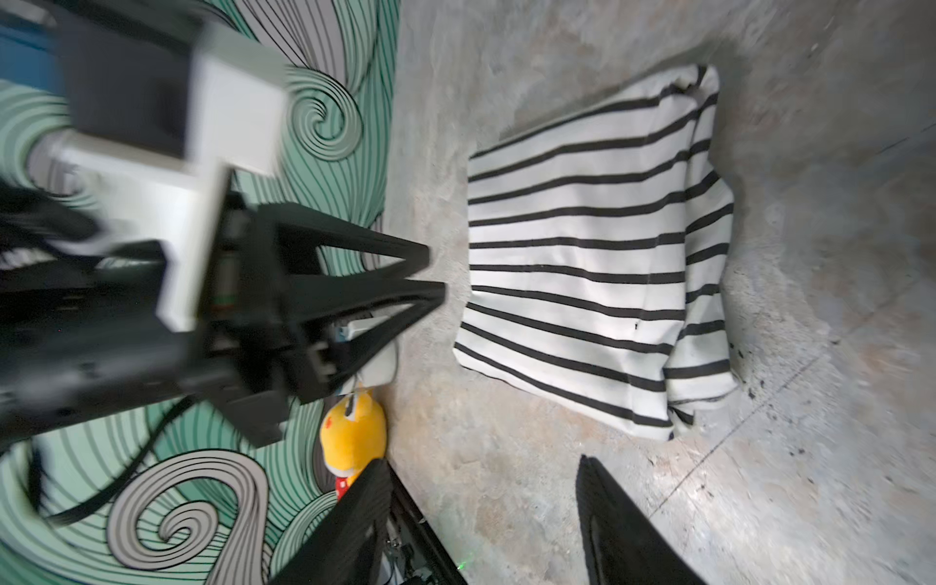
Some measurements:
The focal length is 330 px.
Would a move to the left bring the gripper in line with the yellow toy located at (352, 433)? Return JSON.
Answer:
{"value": true}
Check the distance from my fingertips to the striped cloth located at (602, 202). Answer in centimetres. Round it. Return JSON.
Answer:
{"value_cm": 18}
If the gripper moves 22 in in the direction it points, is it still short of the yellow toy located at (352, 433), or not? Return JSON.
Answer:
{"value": false}
